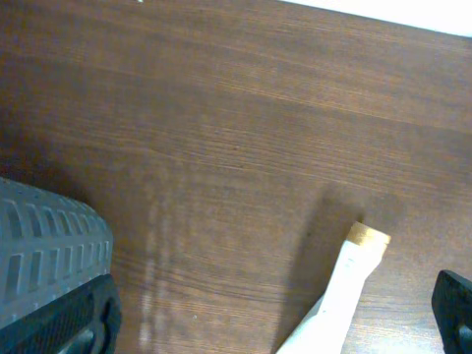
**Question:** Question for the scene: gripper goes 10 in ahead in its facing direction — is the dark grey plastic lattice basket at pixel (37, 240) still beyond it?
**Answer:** No

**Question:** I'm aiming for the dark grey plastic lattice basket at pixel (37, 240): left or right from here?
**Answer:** left

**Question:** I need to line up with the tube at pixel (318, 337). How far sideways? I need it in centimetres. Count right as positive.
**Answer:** +5.1

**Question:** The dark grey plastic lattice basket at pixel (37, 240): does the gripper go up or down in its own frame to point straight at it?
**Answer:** down

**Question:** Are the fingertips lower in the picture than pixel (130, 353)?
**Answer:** No

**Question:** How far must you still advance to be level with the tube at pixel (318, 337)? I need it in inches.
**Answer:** 8.1

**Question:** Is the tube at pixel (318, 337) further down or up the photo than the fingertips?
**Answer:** Down

